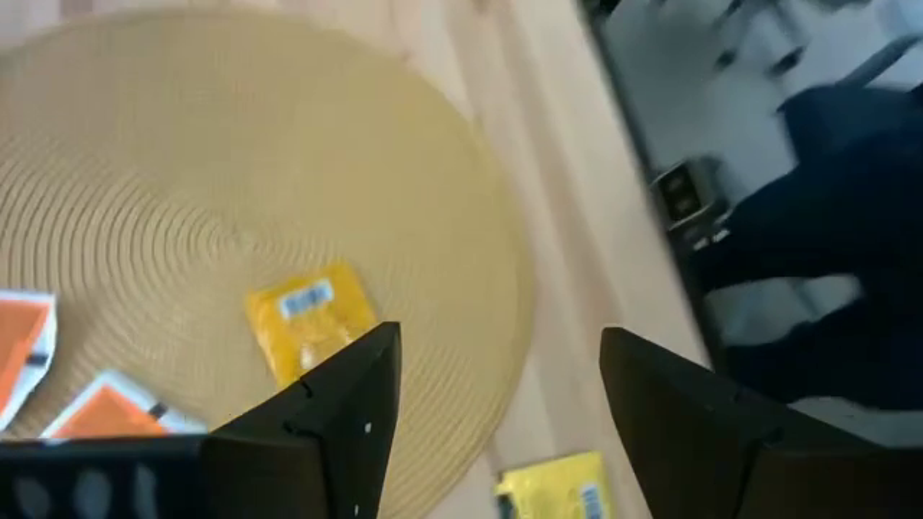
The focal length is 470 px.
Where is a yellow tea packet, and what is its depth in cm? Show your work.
Pixel: (309, 315)
Edge pixels: (260, 343), (364, 295)
Span in the image = √((364 − 260)² + (343 − 295)²) = 115 px
True span ≈ 6.4 cm
Depth = focal length × true span ÷ span in the image = 470 × 6.4 ÷ 115 = 26.2 cm
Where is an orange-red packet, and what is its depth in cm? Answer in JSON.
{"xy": [26, 309], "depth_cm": 23.3}
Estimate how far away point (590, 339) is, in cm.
33.0
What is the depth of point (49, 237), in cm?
25.1
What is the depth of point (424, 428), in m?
0.276
